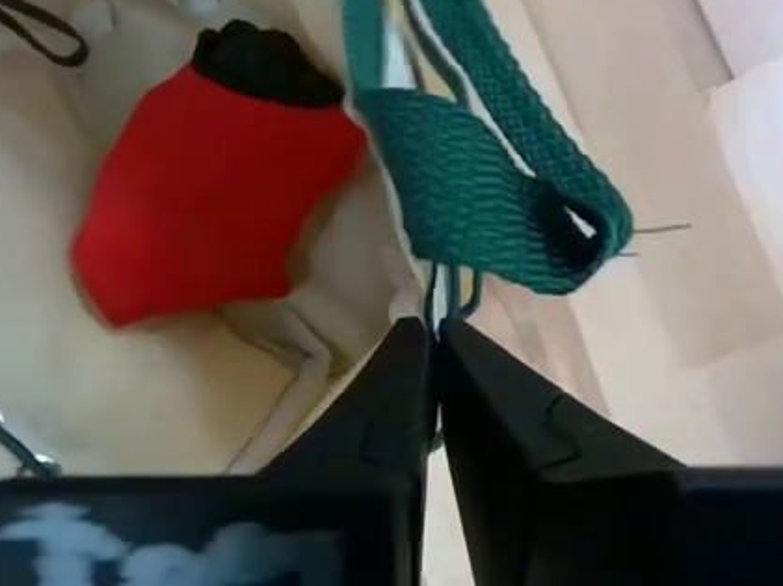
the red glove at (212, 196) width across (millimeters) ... 66
